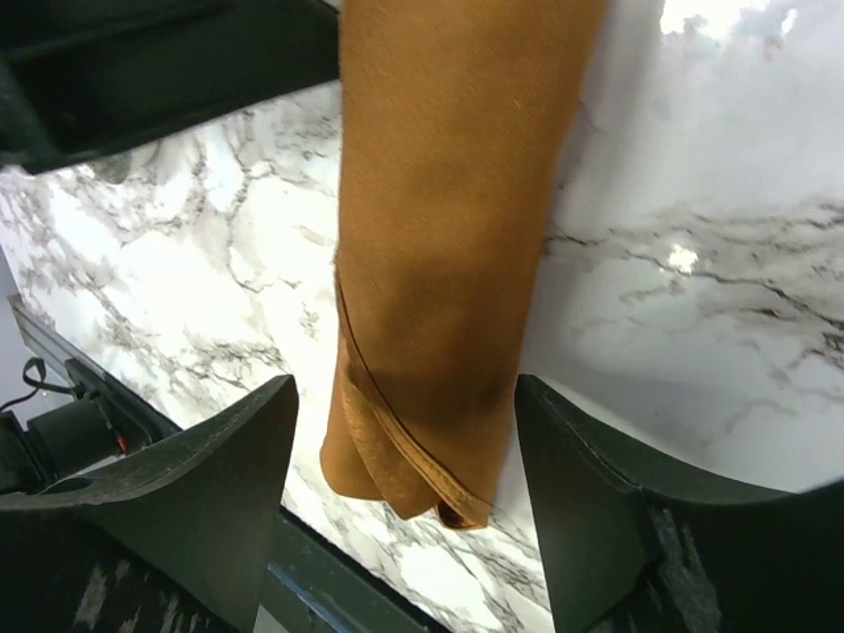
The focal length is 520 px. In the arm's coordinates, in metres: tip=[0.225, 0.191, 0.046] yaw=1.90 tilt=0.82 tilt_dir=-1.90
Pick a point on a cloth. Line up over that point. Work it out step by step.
Cloth: at (462, 89)
Where the gripper would land: (404, 387)
Offset right in the image ≈ 0.020 m
Offset up in the image ≈ 0.079 m
Image right, in the arm's axes = (cos(yaw), sin(yaw)) = (cos(1.90), sin(1.90)) = (-0.323, 0.946)
Image up, in the arm's axes = (-sin(yaw), cos(yaw)) = (-0.946, -0.323)
Move = offset right × image right + offset up × image up = 0.020 × (-0.323, 0.946) + 0.079 × (-0.946, -0.323) = (-0.081, -0.007) m
Target = tip + move = (0.225, 0.191) + (-0.081, -0.007) = (0.144, 0.184) m
Length of the move = √((-0.081)² + (-0.007)²) = 0.081 m
Lined up to begin with (within 0.02 m)? 0.081 ≥ 0.02, so no
